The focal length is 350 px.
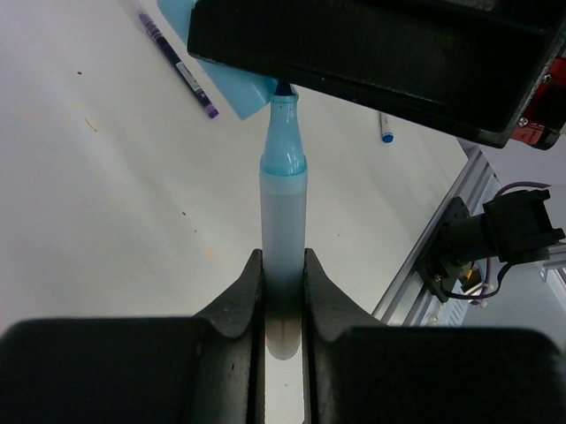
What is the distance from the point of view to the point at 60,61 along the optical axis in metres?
0.266

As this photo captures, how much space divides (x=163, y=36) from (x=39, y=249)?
0.218 meters

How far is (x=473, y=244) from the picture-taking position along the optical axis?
0.473m

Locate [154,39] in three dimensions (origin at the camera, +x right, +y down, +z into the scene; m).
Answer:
(-0.124, -0.163, 0.319)

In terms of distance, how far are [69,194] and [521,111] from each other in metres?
0.266

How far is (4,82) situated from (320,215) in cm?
29.2

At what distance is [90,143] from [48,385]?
0.273 m

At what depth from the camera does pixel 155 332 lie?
0.034m

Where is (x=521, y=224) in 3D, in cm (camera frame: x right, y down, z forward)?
(28.1, 1.3, 41.4)

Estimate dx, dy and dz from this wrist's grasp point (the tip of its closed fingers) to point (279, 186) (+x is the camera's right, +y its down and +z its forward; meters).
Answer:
(-0.001, -0.026, -0.051)

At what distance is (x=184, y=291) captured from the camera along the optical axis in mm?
271

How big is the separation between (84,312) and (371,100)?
0.231m

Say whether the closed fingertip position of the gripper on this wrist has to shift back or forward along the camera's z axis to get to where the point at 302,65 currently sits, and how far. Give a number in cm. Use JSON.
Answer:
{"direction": "back", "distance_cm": 6.4}

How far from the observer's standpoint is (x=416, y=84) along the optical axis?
0.270ft

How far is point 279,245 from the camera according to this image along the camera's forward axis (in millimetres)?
108

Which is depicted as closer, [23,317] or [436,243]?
[23,317]

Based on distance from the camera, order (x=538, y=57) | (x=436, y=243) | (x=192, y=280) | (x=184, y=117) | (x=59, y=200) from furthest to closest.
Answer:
(x=436, y=243) → (x=184, y=117) → (x=192, y=280) → (x=59, y=200) → (x=538, y=57)

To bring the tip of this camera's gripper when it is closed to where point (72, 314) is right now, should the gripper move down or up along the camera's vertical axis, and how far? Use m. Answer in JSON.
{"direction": "down", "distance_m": 0.047}

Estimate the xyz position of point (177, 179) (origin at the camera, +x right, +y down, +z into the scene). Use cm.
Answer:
(-9.5, -2.9, 29.6)

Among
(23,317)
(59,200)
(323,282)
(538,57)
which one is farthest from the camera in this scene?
(59,200)

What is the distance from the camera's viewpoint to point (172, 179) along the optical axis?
0.963 feet

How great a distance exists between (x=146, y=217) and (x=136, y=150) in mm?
57

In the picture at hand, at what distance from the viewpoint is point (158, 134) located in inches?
11.71

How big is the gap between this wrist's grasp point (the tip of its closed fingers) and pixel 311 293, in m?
0.054

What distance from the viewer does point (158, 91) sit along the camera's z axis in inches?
12.19

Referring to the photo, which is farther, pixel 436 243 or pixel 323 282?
pixel 436 243

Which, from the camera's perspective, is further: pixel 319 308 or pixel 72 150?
pixel 72 150
